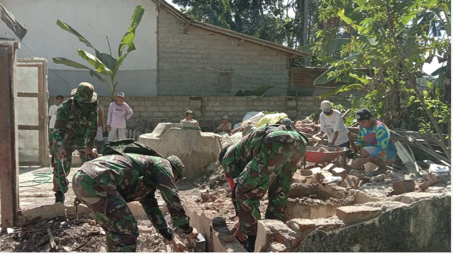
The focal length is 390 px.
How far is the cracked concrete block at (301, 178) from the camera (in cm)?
551.2
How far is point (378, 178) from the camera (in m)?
5.645
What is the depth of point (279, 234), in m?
3.111
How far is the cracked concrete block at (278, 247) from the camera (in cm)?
301.8
